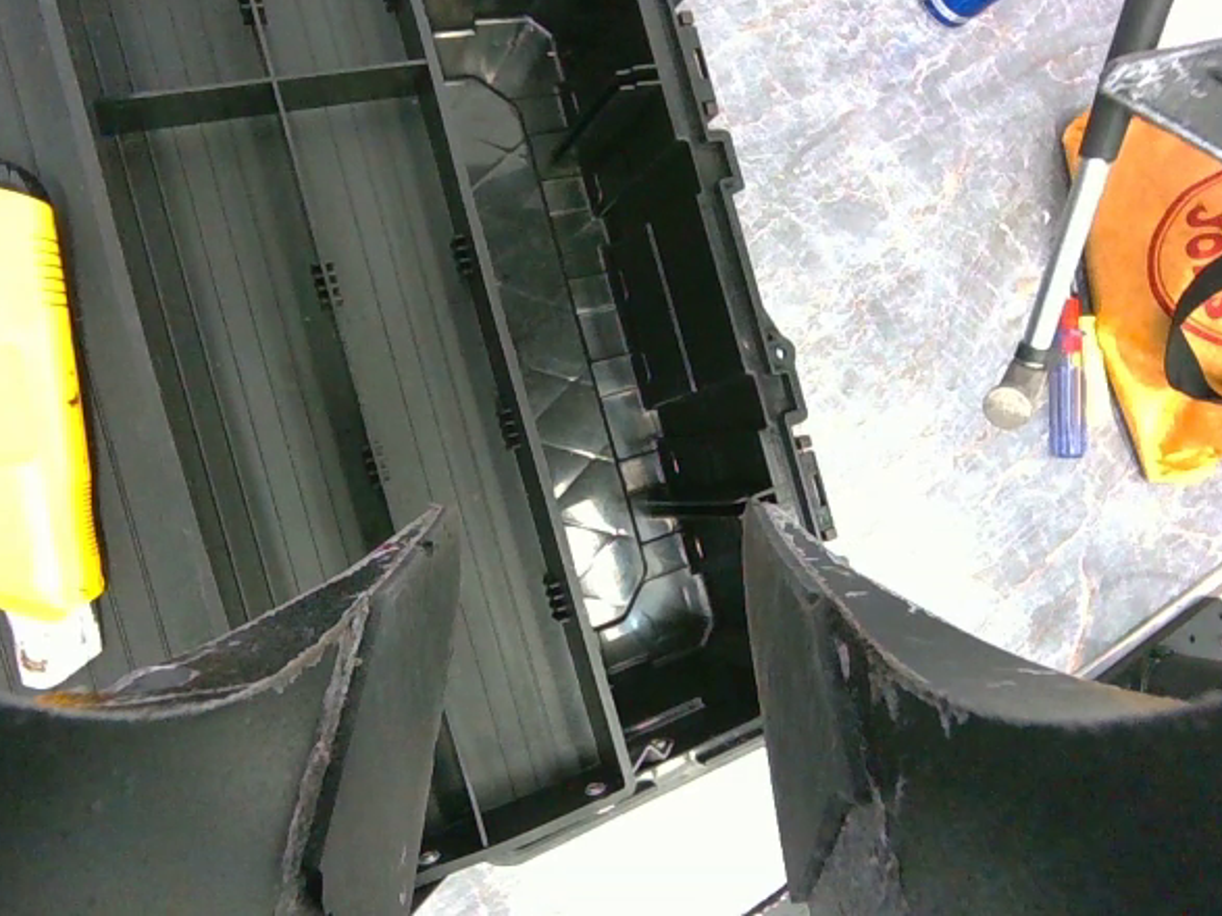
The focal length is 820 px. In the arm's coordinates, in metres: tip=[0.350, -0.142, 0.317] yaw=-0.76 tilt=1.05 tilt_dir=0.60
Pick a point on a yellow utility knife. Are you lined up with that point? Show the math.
Yellow utility knife: at (5, 359)
Going straight down, the gripper lands at: (408, 533)
Offset right in the picture ≈ -0.126 m
Offset up in the picture ≈ 0.044 m
Picture right, in the arm's axes = (cos(yaw), sin(yaw)) = (cos(-0.76), sin(-0.76)) = (0.725, -0.689)
Picture up, in the arm's axes = (-sin(yaw), cos(yaw)) = (0.689, 0.725)
Move = offset right · picture right + offset up · picture up = -0.126 · (0.725, -0.689) + 0.044 · (0.689, 0.725) = (-0.061, 0.119) m
Goal = tip + move = (0.350, -0.142) + (-0.061, 0.119) = (0.289, -0.023) m
Distance to move = √((-0.061)² + 0.119²) = 0.134 m
Lined up (within 0.02 m)? 0.134 ≥ 0.02, so no
